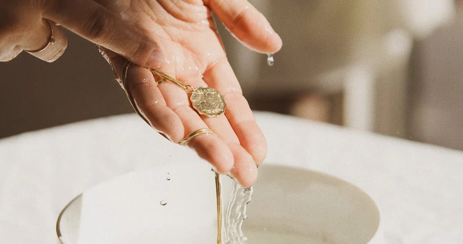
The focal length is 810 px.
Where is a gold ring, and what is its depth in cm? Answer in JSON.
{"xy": [51, 44], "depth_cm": 46.8}
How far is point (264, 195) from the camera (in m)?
0.429
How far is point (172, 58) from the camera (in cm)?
46.4
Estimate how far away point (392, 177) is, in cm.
48.3
